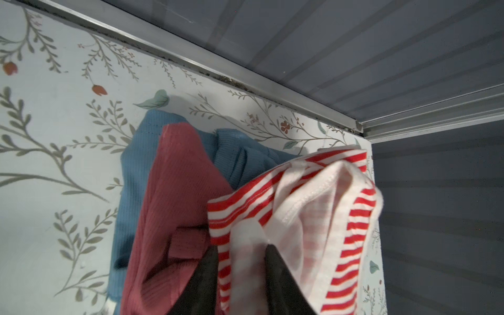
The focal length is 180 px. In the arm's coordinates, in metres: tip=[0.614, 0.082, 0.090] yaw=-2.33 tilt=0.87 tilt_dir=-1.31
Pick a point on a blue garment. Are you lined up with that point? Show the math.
Blue garment: at (242, 159)
Where the gripper would land if lowered vertically: (245, 255)
Gap right in the image ≈ 0.024 m
Gap up in the image ≈ 0.061 m
Image right, in the arm's axes = (cos(yaw), sin(yaw)) = (cos(-2.33), sin(-2.33)) = (-0.688, -0.725)
Image up, in the arm's axes = (-sin(yaw), cos(yaw)) = (0.725, -0.688)
Move = gap right × image right + gap up × image up = 0.024 × (-0.688, -0.725) + 0.061 × (0.725, -0.688) = (0.028, -0.059) m
Target = tip + move = (0.614, 0.082) + (0.028, -0.059) = (0.642, 0.023) m
Distance to move = √(0.028² + (-0.059)²) = 0.065 m
Lined up (within 0.02 m)? 0.065 ≥ 0.02, so no
